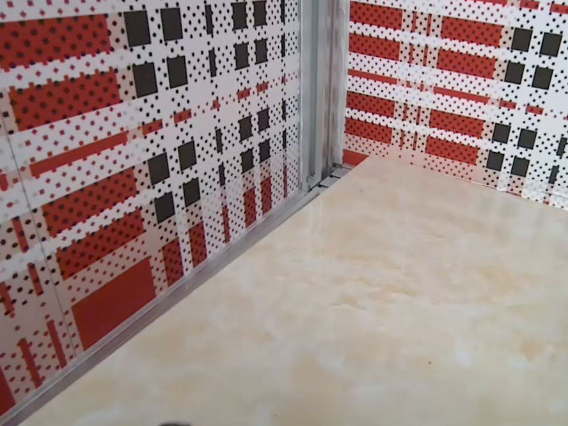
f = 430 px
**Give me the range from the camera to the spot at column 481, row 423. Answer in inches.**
About 9.4in.

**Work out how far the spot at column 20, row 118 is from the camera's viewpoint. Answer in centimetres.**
About 29.6cm.

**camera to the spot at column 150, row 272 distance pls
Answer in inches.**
About 16.4in.

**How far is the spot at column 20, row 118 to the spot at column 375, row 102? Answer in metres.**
About 0.377m.

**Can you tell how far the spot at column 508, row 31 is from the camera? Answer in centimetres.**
About 42.0cm.

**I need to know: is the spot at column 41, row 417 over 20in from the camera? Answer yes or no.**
No.

